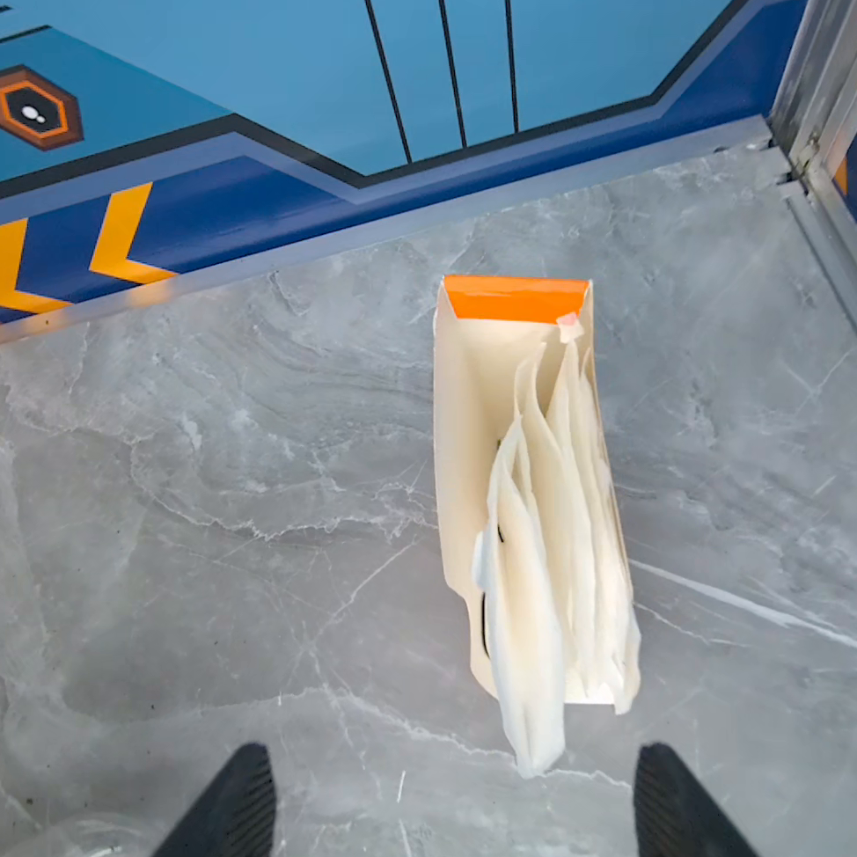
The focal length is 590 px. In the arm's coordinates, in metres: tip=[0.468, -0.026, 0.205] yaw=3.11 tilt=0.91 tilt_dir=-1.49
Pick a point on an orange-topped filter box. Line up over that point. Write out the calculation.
Orange-topped filter box: at (517, 473)
Spot straight below the gripper: (522, 743)
Error right in the image ≈ 0.008 m
Error up in the image ≈ 0.078 m
Image right, in the arm's axes = (cos(yaw), sin(yaw)) = (cos(3.11), sin(3.11)) = (-1.000, 0.032)
Image up, in the arm's axes = (-sin(yaw), cos(yaw)) = (-0.032, -1.000)
Move = error right × image right + error up × image up = 0.008 × (-1.000, 0.032) + 0.078 × (-0.032, -1.000) = (-0.010, -0.078) m
Target = tip + move = (0.468, -0.026) + (-0.010, -0.078) = (0.458, -0.104) m
Length of the move = √((-0.010)² + (-0.078)²) = 0.079 m
Lined up before the move (within 0.02 m)? 0.079 ≥ 0.02, so no
